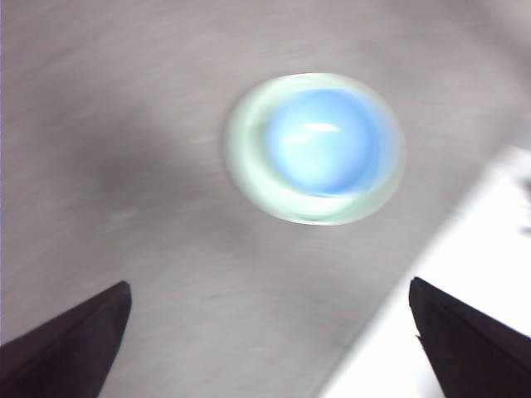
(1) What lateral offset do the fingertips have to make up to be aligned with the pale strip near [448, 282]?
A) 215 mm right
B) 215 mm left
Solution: A) 215 mm right
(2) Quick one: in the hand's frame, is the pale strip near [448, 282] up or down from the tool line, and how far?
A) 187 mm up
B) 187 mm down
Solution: B) 187 mm down
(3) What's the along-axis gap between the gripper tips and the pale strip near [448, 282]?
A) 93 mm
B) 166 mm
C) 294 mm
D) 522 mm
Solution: C) 294 mm
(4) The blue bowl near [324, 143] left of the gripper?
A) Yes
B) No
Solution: B) No
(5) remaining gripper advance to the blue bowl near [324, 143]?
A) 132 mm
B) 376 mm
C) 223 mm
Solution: B) 376 mm
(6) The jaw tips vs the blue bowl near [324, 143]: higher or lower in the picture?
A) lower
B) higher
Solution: A) lower
